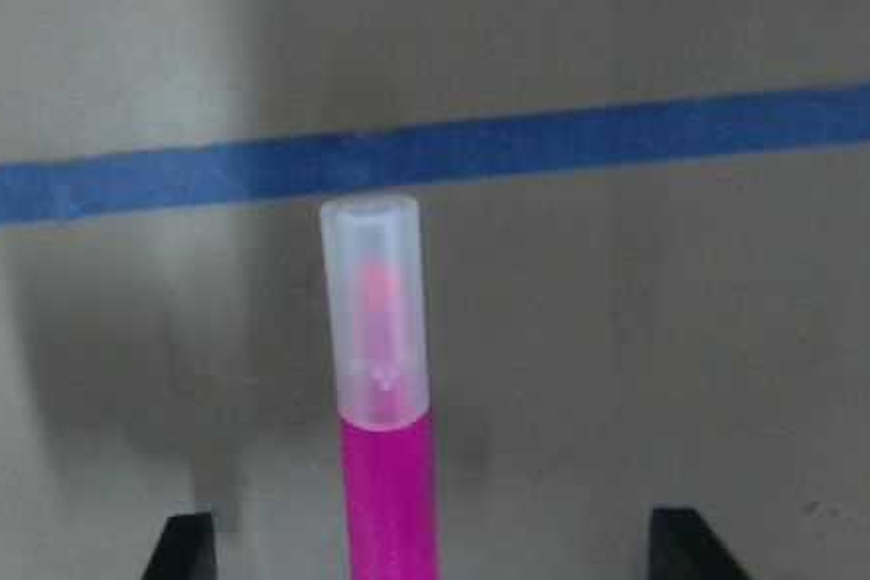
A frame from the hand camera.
<question>How far from the camera would you say the pink pen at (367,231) is?
(A) 7.3 cm
(B) 3.6 cm
(C) 1.8 cm
(D) 14.8 cm</question>
<answer>(D)</answer>
<question>Does the robot need to move its hand up or down, as its camera sees things, to point at the pink pen?
(A) down
(B) up</question>
<answer>(B)</answer>
<question>I need to line up with the pink pen. How far sideways in cm?</question>
<answer>Left: 1.1 cm.</answer>
